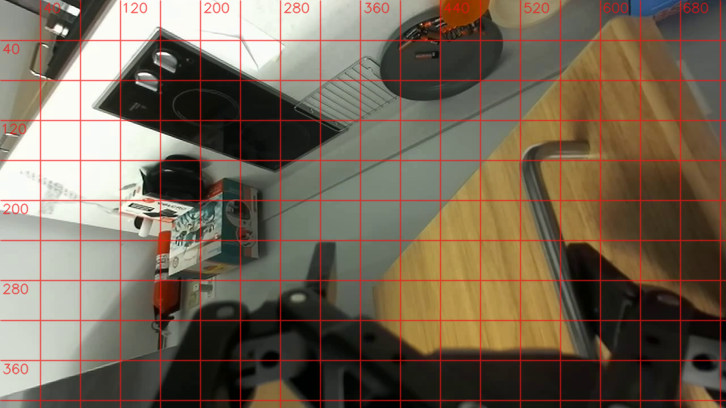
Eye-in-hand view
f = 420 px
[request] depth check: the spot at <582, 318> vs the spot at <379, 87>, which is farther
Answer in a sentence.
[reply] The more distant is the spot at <379, 87>.
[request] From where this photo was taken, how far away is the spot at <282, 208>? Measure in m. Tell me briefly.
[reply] Looks like 1.29m.
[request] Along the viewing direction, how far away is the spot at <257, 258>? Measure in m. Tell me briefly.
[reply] About 1.29m from the camera.
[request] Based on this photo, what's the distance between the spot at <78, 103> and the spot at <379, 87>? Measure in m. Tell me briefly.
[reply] Around 0.65m.
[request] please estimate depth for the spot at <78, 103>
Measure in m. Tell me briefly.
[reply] 0.89m from the camera.
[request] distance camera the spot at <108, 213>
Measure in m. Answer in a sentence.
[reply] Its depth is about 1.37m.
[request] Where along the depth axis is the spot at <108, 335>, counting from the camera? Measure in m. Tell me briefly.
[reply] Looks like 1.39m.
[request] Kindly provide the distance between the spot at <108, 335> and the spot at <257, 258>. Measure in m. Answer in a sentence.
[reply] My estimate is 0.60m.
